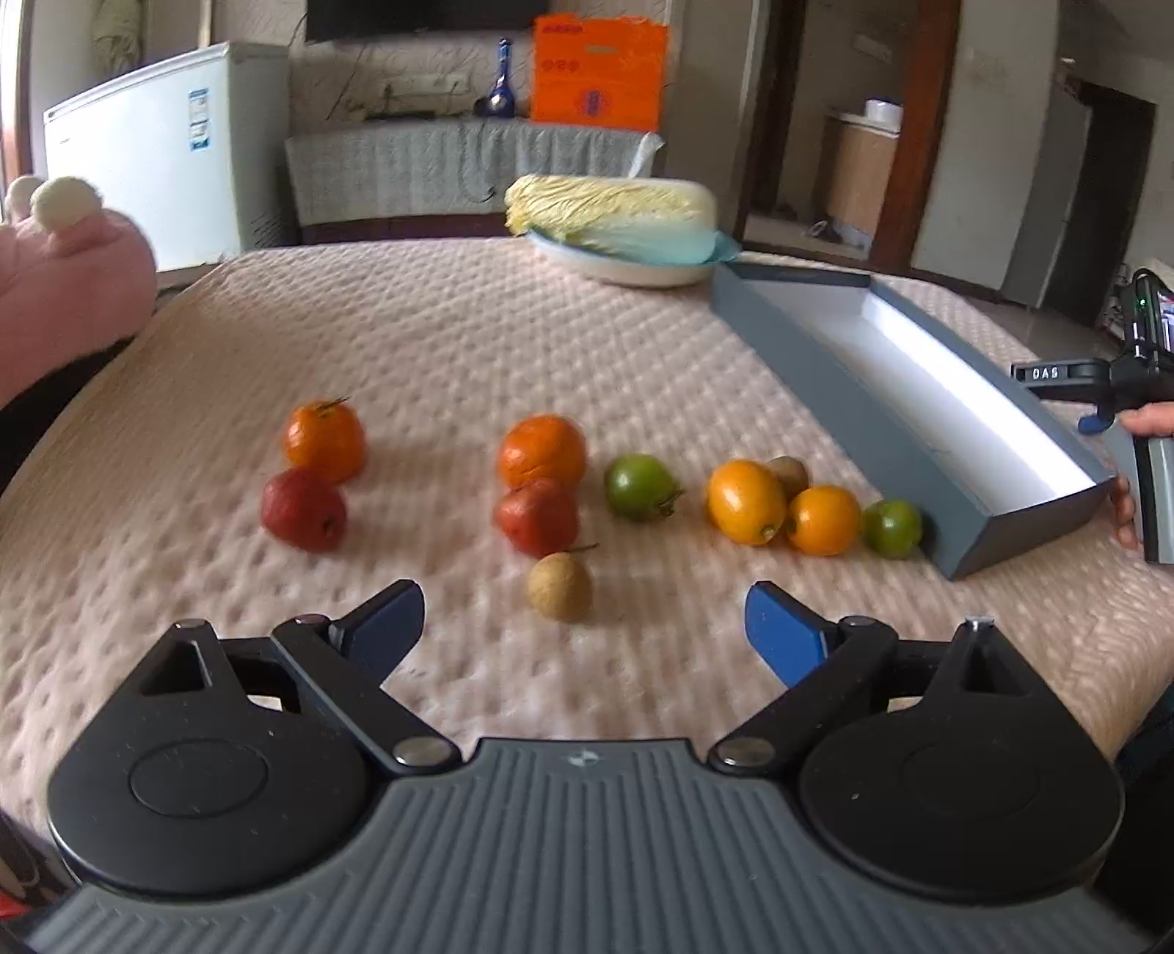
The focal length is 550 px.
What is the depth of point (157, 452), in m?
0.237
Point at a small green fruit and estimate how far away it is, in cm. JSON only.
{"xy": [893, 528], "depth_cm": 21.9}
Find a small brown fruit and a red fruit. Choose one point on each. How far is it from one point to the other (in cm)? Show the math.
Small brown fruit: pixel (558, 586), depth ~ 18.5 cm
Red fruit: pixel (536, 515), depth ~ 20.1 cm
Offset in the image plane ~ 2.5 cm
Depth offset = 20.1 - 18.5 = 1.6 cm
Total distance = sqrt(offset in the image plane**2 + depth offset**2) = sqrt(2.5**2 + 1.6**2) = 3.0 cm
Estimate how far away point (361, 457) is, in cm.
24.4
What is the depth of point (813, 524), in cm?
21.5
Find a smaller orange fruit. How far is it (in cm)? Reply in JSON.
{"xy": [823, 519], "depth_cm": 21.4}
